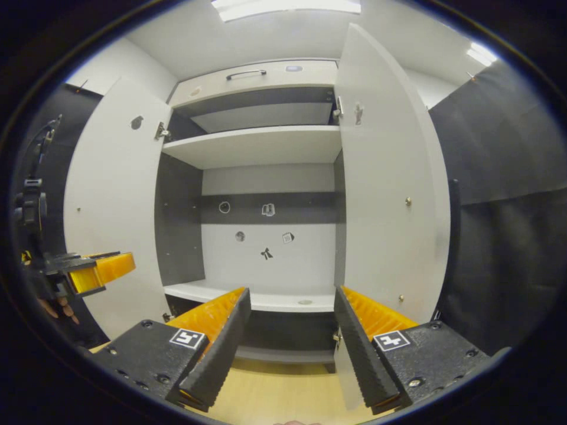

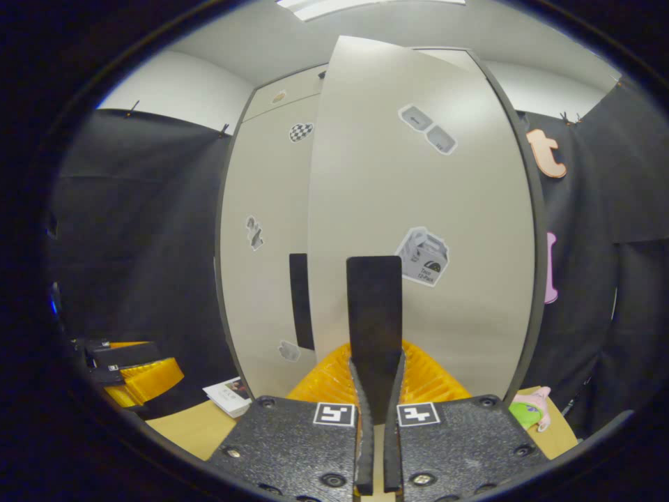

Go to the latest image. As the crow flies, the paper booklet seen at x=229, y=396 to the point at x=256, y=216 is 0.659 m.
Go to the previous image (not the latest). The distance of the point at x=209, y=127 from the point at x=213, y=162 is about 0.176 m.
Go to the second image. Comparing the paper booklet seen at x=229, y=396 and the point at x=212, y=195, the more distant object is the point at x=212, y=195.
